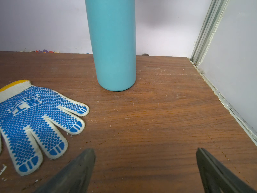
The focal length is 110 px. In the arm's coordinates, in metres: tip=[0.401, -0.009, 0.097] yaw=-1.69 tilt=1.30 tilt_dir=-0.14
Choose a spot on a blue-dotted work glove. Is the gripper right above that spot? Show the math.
Blue-dotted work glove: at (27, 120)
Going straight down, the gripper lands at: (138, 180)
Offset right in the image ~ -0.197 m
Offset up in the image ~ 0.072 m
Image right, in the arm's axes = (cos(yaw), sin(yaw)) = (cos(-1.69), sin(-1.69)) = (-0.119, -0.993)
Image up, in the arm's axes = (-sin(yaw), cos(yaw)) = (0.993, -0.119)
Move = offset right * image right + offset up * image up = -0.197 * (-0.119, -0.993) + 0.072 * (0.993, -0.119) = (0.095, 0.187) m
Goal = tip + move = (0.401, -0.009) + (0.095, 0.187) = (0.496, 0.178) m
Distance to move = sqrt(0.095**2 + 0.187**2) = 0.210 m
Lined up (within 0.02 m)? 0.210 >= 0.02, so no
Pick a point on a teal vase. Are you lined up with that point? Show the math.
Teal vase: at (113, 50)
Going straight down, the gripper lands at: (138, 180)
Offset right in the image ~ -0.058 m
Offset up in the image ~ 0.167 m
Image right, in the arm's axes = (cos(yaw), sin(yaw)) = (cos(-1.69), sin(-1.69)) = (-0.119, -0.993)
Image up, in the arm's axes = (-sin(yaw), cos(yaw)) = (0.993, -0.119)
Move = offset right * image right + offset up * image up = -0.058 * (-0.119, -0.993) + 0.167 * (0.993, -0.119) = (0.173, 0.038) m
Goal = tip + move = (0.401, -0.009) + (0.173, 0.038) = (0.574, 0.029) m
Distance to move = sqrt(0.173**2 + 0.038**2) = 0.177 m
Lined up (within 0.02 m)? 0.177 >= 0.02, so no
